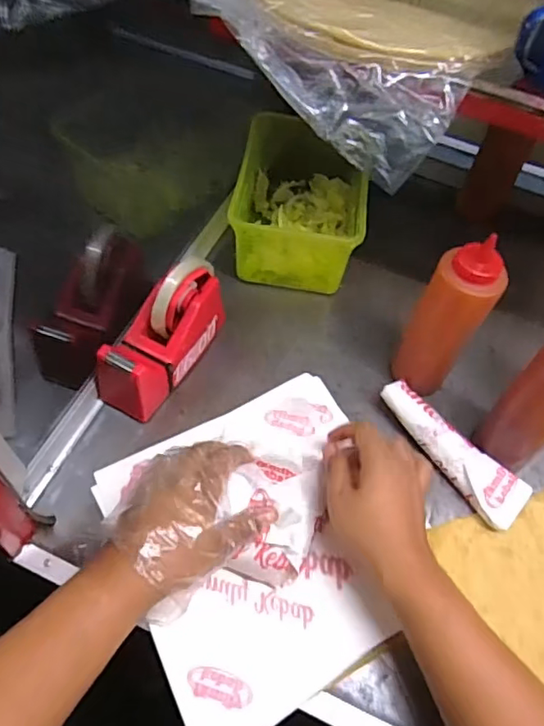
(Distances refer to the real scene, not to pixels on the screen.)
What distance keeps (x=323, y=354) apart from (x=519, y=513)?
259mm

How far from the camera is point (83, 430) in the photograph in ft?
1.855

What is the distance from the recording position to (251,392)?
605 millimetres

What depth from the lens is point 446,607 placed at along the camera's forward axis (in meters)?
0.409

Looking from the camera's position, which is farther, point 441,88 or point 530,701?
point 441,88

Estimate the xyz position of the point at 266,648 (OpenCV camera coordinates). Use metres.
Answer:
(-0.004, 0.239, 0.464)

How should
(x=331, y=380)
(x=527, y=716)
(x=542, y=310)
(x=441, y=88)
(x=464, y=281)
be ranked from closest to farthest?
(x=527, y=716), (x=441, y=88), (x=464, y=281), (x=331, y=380), (x=542, y=310)

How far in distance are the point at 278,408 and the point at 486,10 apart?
403 mm

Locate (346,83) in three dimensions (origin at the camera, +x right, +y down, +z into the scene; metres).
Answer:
(0.059, -0.218, 0.434)

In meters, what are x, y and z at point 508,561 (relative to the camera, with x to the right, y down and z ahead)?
(0.223, 0.187, 0.522)

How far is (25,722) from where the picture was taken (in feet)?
1.149

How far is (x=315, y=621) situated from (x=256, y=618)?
51mm

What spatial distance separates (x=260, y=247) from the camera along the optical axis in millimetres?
660

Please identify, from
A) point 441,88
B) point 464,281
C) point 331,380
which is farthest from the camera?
point 331,380

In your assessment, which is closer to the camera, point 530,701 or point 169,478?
point 530,701

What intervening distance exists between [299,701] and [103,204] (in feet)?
1.917

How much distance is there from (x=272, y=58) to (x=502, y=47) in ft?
0.607

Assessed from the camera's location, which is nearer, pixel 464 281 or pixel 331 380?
pixel 464 281

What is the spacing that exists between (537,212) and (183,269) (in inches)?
19.44

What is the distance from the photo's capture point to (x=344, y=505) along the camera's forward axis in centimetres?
45.7

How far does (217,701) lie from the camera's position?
44.0cm

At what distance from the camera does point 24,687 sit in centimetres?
35.6

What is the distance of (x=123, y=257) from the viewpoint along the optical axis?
0.571 metres
